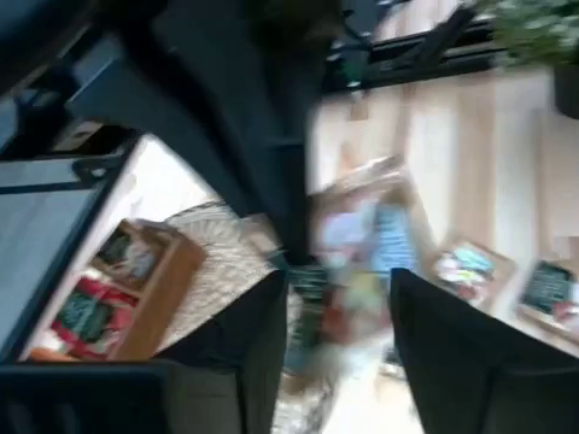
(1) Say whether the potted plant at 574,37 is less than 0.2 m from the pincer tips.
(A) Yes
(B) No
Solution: B
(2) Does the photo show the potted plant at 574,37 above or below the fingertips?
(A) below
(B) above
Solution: B
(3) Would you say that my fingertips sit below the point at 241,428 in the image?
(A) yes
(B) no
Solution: B
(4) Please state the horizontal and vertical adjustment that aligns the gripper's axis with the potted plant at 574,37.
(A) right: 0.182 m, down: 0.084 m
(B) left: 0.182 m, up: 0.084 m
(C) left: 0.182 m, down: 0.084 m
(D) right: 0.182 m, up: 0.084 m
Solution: D
